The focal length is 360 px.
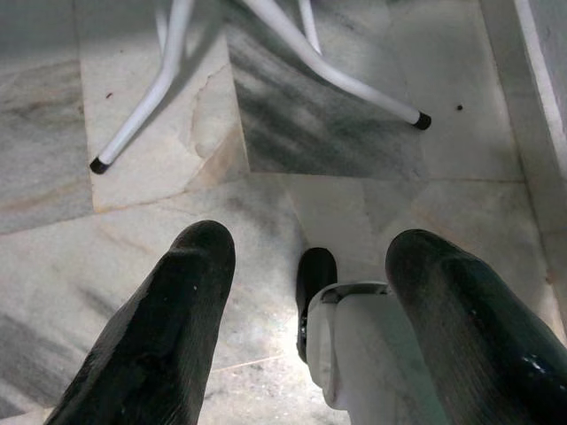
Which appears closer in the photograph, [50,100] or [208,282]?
[208,282]

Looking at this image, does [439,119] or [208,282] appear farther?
[439,119]

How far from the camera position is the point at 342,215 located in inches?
25.87

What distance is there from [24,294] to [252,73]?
1.906 feet

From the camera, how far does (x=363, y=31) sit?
696 millimetres

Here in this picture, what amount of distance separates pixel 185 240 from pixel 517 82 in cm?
74.7

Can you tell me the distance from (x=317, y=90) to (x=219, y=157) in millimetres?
224

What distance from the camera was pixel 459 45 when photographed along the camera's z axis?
69.1 centimetres

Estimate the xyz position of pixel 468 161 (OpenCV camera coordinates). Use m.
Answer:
(0.338, -0.092, 0.666)

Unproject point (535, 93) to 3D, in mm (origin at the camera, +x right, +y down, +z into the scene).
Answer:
(423, -200, 607)

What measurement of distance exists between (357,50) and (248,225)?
1.290 ft

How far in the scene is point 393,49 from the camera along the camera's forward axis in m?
0.692

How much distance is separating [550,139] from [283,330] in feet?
1.806

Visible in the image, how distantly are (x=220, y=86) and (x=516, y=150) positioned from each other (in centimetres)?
56.7

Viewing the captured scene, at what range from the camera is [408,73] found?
0.687 m

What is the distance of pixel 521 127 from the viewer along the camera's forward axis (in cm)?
65.1

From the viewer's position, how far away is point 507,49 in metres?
0.656

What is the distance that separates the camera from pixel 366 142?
67.3cm

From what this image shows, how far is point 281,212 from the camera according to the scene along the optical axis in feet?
2.160

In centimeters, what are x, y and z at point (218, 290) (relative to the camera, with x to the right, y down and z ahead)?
(-1.5, 1.8, 8.3)
